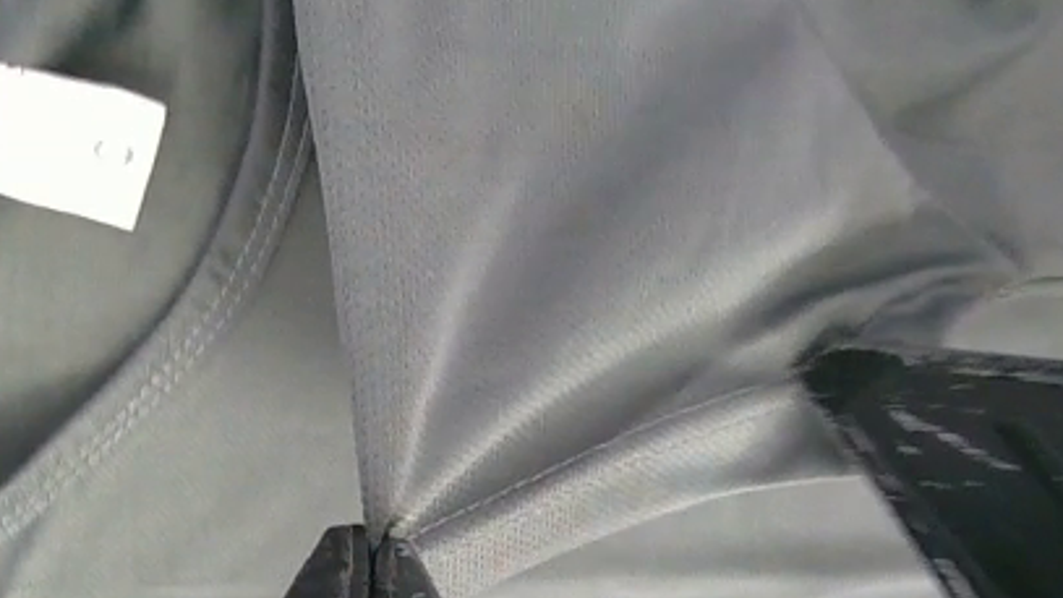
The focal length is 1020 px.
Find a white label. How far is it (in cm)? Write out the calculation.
Pixel: (61, 144)
Edge pixels: (42, 204), (75, 78)
Size in the image = √((75 − 42)² + (204 − 78)²) = 130 px
Physical size ≈ 2.3 cm
Distance from the camera = focal length × physical size ÷ size in the image = 1020 × 2.3 ÷ 130 = 18.0 cm
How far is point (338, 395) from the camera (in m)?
0.218
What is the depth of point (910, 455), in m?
0.178
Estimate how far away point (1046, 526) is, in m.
0.161
